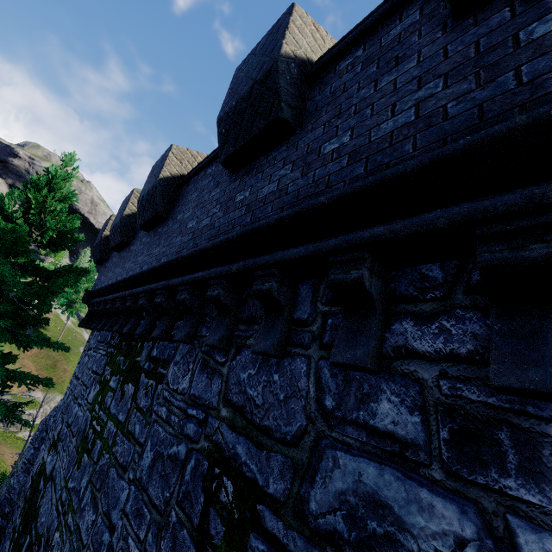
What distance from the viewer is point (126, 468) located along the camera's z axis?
4.28 m

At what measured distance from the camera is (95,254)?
11.1 metres

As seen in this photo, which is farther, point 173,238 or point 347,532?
point 173,238

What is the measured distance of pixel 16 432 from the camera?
29.5 metres

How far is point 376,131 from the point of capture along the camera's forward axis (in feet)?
7.42

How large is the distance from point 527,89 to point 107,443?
7.18 metres

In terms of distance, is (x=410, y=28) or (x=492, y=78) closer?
(x=492, y=78)

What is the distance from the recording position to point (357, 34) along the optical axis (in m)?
2.94

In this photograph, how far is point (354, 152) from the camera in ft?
7.75

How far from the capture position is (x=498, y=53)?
171 centimetres

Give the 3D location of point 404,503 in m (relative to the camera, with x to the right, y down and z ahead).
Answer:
(0.76, 1.34, 1.63)

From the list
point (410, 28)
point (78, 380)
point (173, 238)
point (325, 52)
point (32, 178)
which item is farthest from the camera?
point (32, 178)

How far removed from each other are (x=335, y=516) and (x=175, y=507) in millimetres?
2192

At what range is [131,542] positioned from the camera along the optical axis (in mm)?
3457

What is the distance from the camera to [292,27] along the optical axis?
3.45m

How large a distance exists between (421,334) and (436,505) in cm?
95

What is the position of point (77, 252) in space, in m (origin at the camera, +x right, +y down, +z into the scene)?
(-56.00, -6.68, 77.75)

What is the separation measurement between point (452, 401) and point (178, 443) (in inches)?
128

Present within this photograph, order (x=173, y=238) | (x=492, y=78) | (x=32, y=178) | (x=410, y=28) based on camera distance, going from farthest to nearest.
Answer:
(x=32, y=178), (x=173, y=238), (x=410, y=28), (x=492, y=78)

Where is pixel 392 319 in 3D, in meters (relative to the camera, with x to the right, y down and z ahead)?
(0.89, 0.33, 2.09)

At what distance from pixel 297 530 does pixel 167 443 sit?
93.0 inches

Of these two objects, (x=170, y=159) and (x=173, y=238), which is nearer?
(x=173, y=238)

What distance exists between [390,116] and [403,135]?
299mm
